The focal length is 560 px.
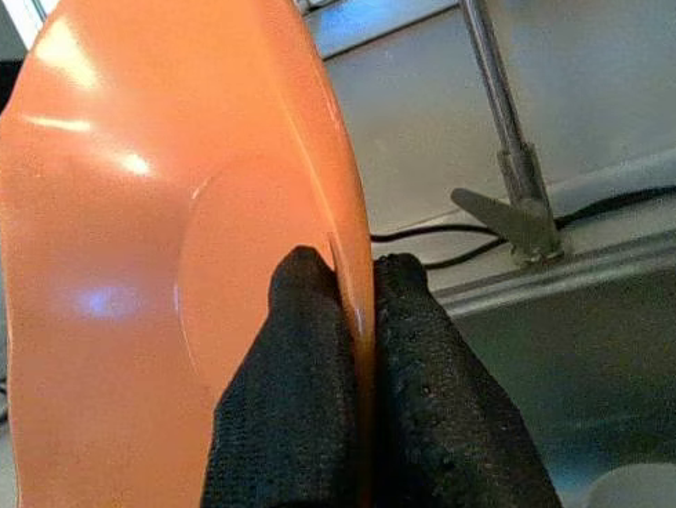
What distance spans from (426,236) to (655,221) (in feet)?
0.561

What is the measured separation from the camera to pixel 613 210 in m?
0.450

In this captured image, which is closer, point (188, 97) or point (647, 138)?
point (188, 97)

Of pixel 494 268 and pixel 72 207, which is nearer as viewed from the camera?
pixel 72 207

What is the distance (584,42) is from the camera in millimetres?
417

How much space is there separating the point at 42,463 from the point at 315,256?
0.170 meters

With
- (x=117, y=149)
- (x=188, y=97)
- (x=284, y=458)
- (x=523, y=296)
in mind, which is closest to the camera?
(x=284, y=458)

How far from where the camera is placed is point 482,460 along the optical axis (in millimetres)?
59

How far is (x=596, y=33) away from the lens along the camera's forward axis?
1.360ft

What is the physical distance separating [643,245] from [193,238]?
331mm

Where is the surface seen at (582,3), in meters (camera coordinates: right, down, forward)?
(0.180, -0.184, 0.406)

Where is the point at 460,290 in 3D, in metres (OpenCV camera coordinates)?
(0.093, 0.028, 0.429)

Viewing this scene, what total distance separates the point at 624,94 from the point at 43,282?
42.4cm

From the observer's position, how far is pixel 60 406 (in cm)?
20.2

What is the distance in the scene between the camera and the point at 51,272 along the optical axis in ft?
0.679

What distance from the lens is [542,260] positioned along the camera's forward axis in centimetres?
41.9

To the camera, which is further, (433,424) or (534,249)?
(534,249)

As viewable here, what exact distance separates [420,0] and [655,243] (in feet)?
0.791

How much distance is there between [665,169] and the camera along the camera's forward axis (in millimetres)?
441

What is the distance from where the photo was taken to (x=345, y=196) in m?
0.080

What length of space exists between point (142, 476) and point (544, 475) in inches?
6.38

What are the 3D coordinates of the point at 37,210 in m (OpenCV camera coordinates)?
(-0.115, -0.017, 0.203)

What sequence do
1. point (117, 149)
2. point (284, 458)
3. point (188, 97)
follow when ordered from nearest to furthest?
1. point (284, 458)
2. point (188, 97)
3. point (117, 149)
